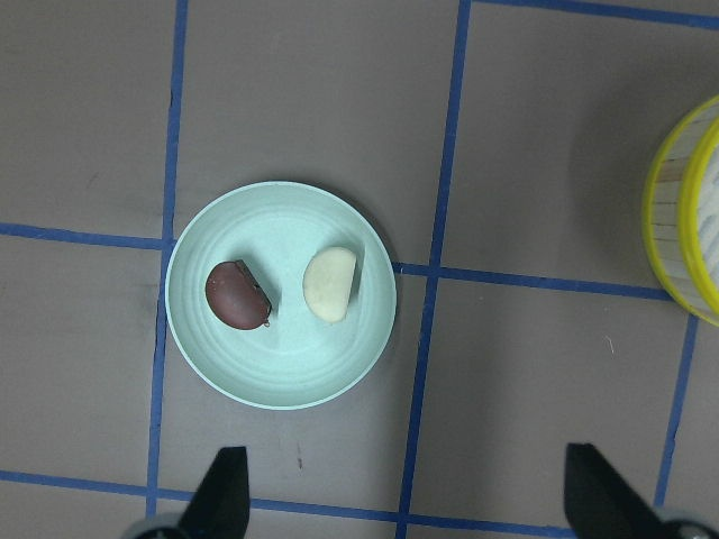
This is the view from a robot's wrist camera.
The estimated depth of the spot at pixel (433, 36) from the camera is 44.8 centimetres.
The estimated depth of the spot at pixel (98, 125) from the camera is 46.0 centimetres.
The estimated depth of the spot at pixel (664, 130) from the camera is 45.5 centimetres.
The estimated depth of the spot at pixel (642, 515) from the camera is 11.1 centimetres.
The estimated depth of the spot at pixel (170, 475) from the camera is 49.6 centimetres.
